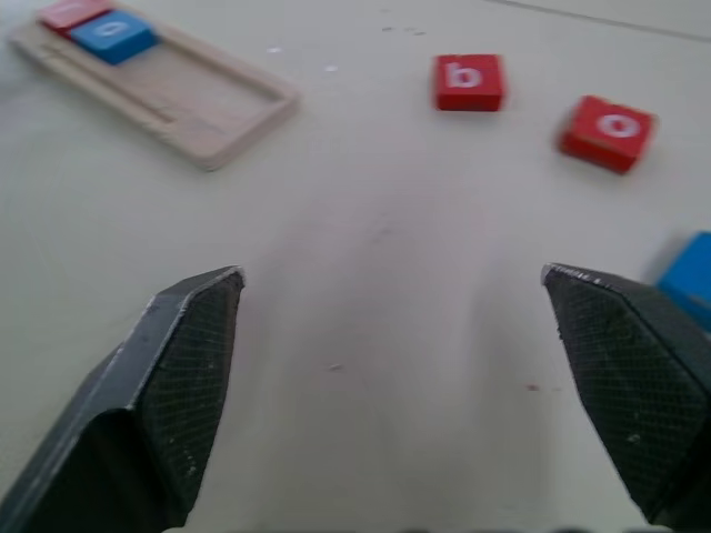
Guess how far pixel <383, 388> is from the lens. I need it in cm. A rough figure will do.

13

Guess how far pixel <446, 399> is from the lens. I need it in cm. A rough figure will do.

12

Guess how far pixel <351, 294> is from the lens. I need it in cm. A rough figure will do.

14

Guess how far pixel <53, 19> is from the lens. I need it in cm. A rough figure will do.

23

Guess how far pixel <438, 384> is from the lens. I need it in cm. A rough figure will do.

12

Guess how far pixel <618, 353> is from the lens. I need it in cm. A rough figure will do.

7

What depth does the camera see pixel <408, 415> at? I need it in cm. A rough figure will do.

12

